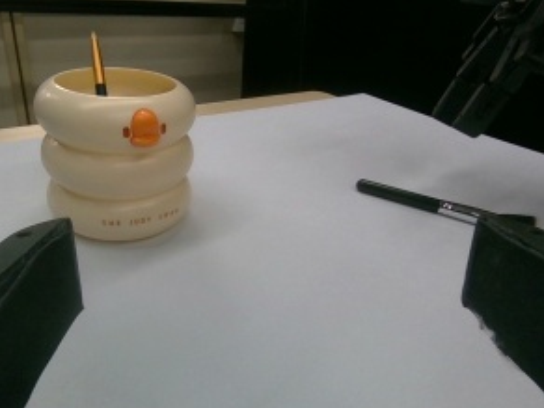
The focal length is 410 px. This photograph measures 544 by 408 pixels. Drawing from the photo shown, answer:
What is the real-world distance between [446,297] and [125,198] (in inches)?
8.47

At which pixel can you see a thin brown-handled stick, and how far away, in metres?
[97,66], 0.271 metres

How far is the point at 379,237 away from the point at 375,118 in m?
0.330

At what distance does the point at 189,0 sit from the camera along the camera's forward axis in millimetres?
1205

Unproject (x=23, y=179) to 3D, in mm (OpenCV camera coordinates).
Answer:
(-209, -20, 320)

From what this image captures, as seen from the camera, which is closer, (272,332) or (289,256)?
(272,332)

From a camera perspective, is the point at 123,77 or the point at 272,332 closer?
the point at 272,332

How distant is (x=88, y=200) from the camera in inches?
9.73

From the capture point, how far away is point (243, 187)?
1.195 ft

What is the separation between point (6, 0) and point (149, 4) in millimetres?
377

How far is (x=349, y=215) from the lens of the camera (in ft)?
1.139

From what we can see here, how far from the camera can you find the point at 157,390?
180 millimetres

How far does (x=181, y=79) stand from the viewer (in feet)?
5.721

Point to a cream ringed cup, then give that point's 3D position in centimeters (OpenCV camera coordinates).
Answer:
[120, 148], at (-8.9, -3.3, 22.9)

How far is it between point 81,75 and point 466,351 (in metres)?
0.299

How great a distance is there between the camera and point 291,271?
0.888 feet

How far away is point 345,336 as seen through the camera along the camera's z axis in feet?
0.750

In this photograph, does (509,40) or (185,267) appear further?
(509,40)

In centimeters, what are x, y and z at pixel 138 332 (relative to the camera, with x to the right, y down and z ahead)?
(-7.0, 6.8, 20.6)

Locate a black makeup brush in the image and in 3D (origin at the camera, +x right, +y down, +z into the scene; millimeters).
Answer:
[435, 204], at (142, 0, 371)
